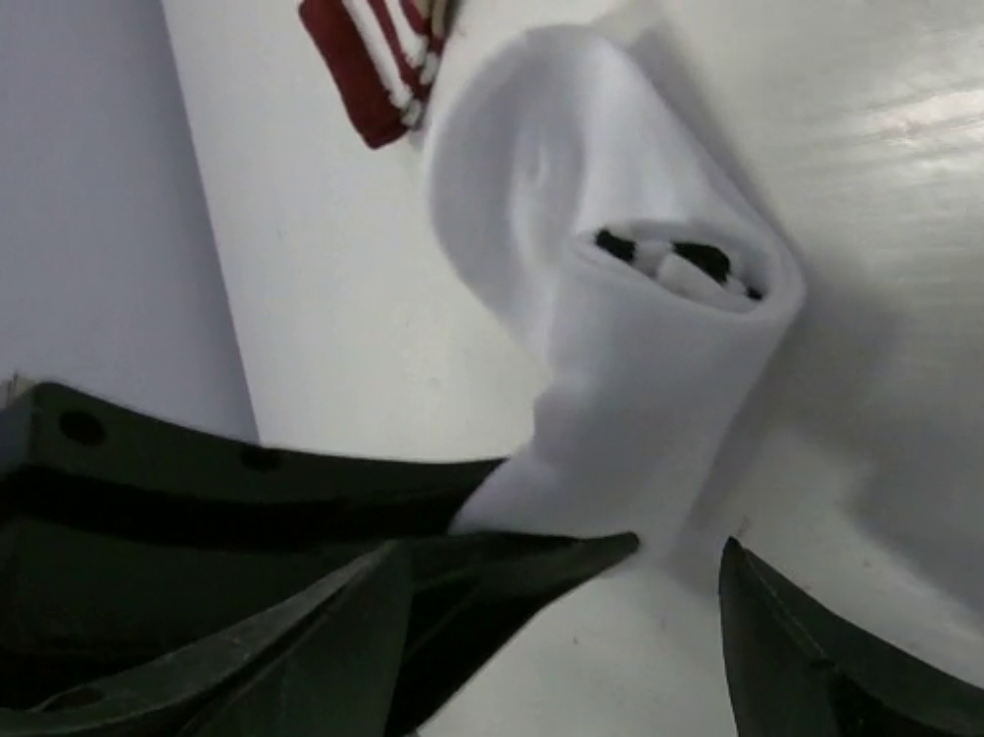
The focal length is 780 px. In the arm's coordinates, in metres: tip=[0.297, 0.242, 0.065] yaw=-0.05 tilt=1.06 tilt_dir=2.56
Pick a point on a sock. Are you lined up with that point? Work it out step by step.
Sock: pixel (627, 256)
Spot straight below the gripper: (763, 497)
Offset right in the image ≈ -0.009 m
Offset up in the image ≈ 0.055 m
Image right, in the arm's axes = (cos(yaw), sin(yaw)) = (cos(-0.05), sin(-0.05)) = (0.999, -0.050)
Image up, in the arm's axes = (-sin(yaw), cos(yaw)) = (0.050, 0.999)
Move = offset right × image right + offset up × image up = -0.009 × (0.999, -0.050) + 0.055 × (0.050, 0.999) = (-0.006, 0.055) m
New position = tip + move = (0.297, 0.242) + (-0.006, 0.055) = (0.291, 0.297) m
Distance to move = √((-0.006)² + 0.055²) = 0.055 m
Lined up (within 0.02 m)? 0.055 ≥ 0.02, so no
